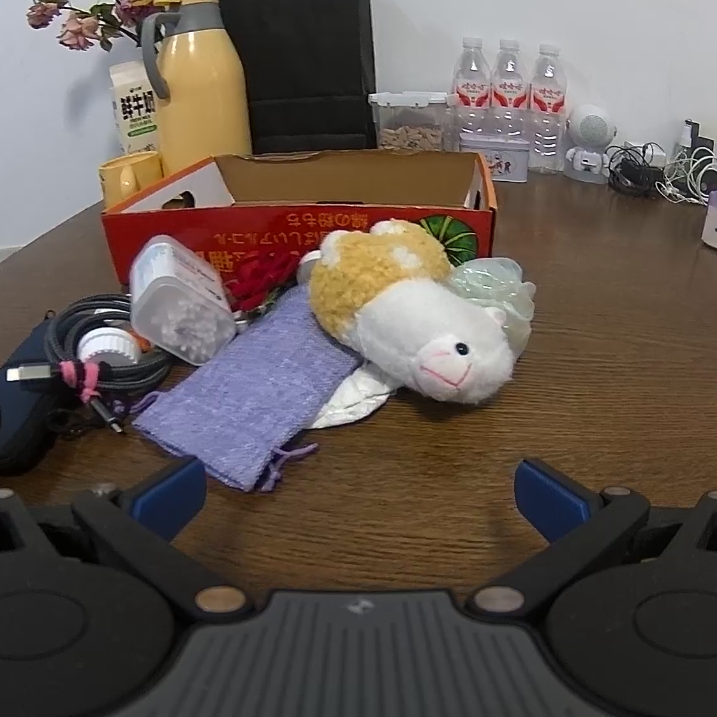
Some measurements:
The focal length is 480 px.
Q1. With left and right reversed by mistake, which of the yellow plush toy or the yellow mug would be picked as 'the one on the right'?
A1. The yellow mug.

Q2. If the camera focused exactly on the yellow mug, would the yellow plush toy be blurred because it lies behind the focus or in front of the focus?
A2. In front of the focus.

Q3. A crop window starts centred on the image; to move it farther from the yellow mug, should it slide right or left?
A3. Right.

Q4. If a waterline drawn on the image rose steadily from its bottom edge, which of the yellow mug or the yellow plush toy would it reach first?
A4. The yellow plush toy.

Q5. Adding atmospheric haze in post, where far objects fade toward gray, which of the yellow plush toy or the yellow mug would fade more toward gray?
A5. The yellow mug.

